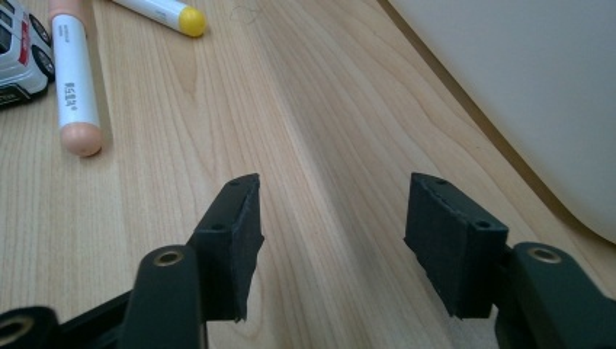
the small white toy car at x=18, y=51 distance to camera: 14.3 cm
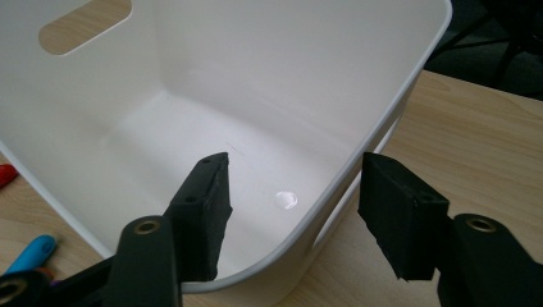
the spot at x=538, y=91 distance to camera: 101.7 cm
